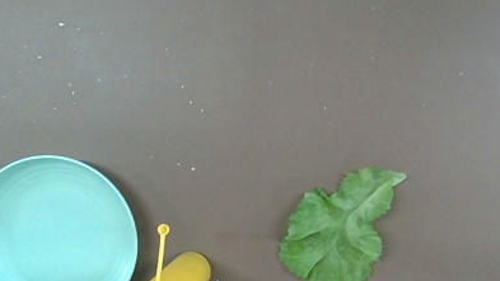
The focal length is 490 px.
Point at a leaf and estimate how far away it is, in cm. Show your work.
Location: (331, 244)
Edges: (295, 209), (378, 235)
Apparent size = sqrt((378 - 295)^2 + (235 - 209)^2) = 87 px
Actual size ≈ 10.0 cm
Distance = focal length * actual size / apparent size = 490 * 10.0 / 87 = 56.3 cm
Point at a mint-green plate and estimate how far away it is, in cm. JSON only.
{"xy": [51, 237], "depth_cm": 58.0}
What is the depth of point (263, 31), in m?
0.56
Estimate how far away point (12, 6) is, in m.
0.56
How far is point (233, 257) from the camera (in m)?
0.59
